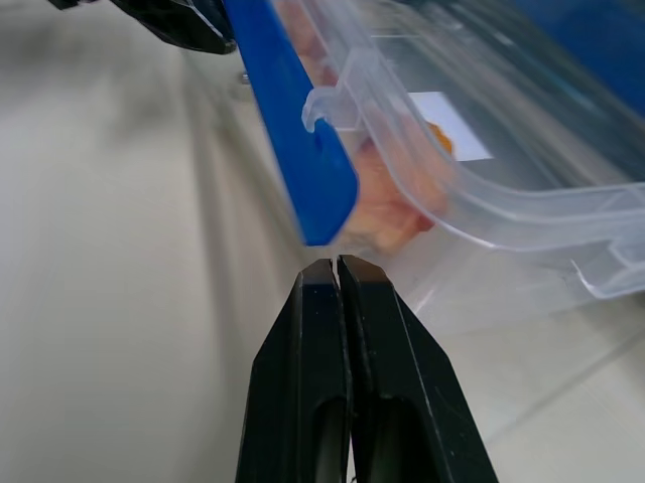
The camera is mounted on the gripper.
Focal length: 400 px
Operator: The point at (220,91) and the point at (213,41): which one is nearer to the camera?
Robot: the point at (213,41)
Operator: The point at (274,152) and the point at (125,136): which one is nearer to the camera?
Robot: the point at (274,152)
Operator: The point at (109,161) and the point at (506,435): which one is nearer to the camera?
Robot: the point at (506,435)
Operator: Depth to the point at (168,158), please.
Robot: 19cm
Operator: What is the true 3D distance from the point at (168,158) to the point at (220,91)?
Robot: 6cm
